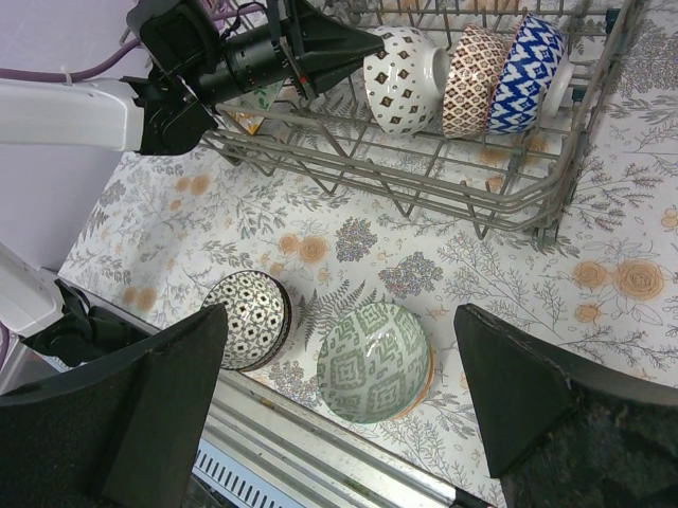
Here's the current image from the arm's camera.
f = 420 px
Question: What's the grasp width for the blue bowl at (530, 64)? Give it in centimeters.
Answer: I'd estimate 4.5 centimeters.

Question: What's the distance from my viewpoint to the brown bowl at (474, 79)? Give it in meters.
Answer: It's 0.391 meters away.

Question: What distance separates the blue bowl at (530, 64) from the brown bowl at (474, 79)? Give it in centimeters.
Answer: ~5.1 centimeters

